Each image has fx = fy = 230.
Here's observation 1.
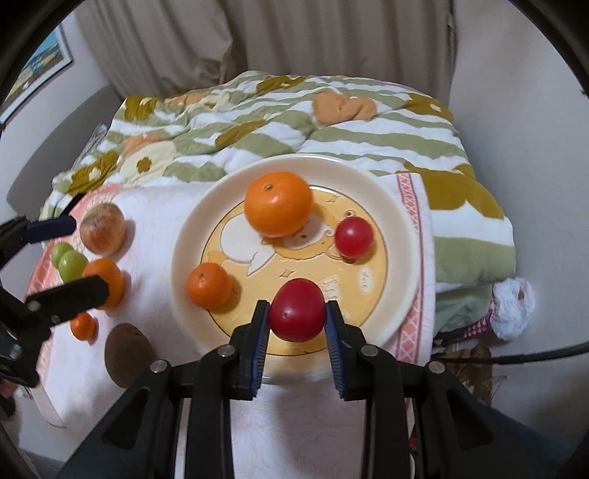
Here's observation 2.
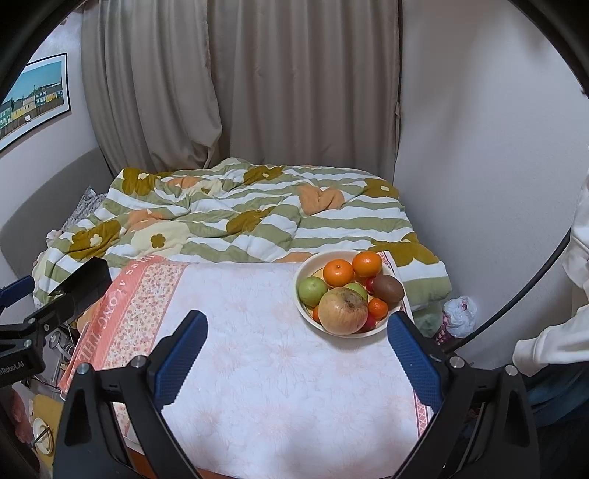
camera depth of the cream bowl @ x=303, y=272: 0.434 m
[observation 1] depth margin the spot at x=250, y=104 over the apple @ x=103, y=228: 0.558 m
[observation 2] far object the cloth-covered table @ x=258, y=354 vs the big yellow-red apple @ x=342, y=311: the cloth-covered table
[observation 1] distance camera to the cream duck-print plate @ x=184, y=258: 0.183 m
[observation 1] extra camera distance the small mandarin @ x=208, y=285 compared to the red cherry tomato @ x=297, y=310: 0.047 m
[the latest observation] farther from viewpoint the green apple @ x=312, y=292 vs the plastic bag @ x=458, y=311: the plastic bag
